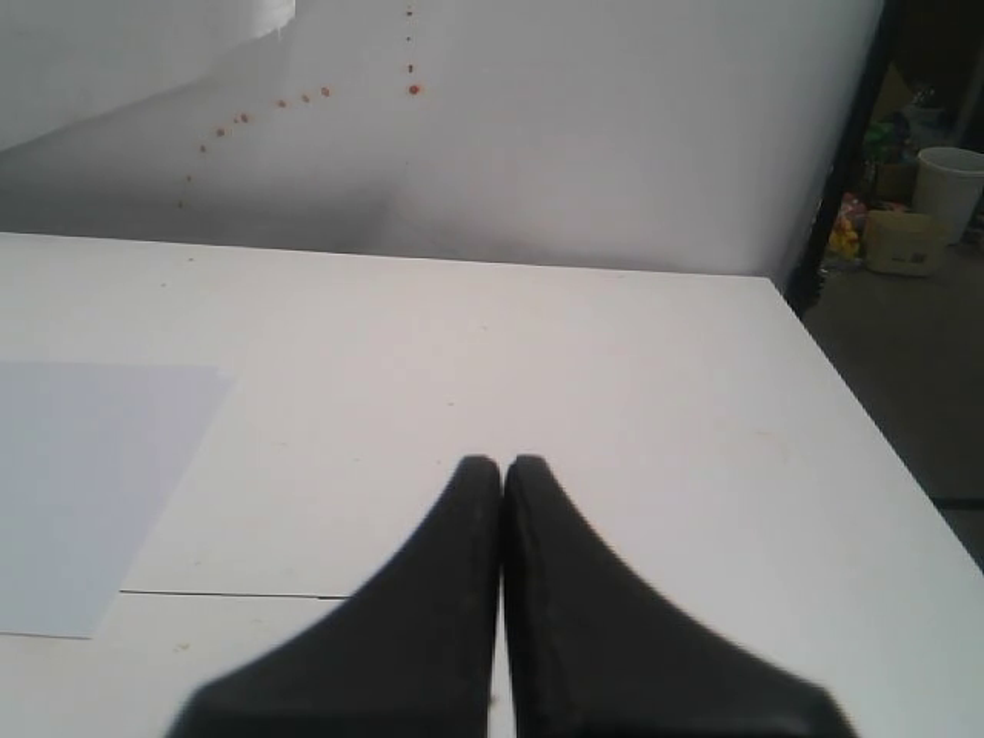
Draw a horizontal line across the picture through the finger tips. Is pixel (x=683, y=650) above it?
No.

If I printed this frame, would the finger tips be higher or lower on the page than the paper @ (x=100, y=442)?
Lower.

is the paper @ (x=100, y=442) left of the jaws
Yes.

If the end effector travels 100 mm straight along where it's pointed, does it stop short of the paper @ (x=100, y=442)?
Yes.

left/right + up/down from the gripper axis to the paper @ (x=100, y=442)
Left: 231 mm, then down: 144 mm.

